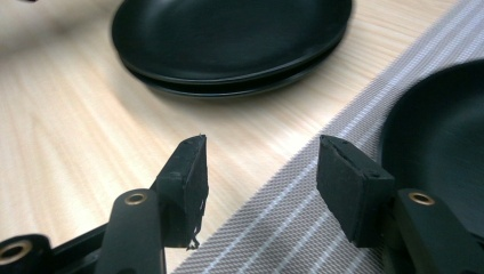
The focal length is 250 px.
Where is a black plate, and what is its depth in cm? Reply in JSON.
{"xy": [187, 41], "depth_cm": 22.7}
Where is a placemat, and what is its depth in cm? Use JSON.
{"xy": [281, 236], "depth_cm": 13.8}
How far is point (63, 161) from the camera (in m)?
0.184
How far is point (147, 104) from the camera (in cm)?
21.0
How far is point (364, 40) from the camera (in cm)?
22.8
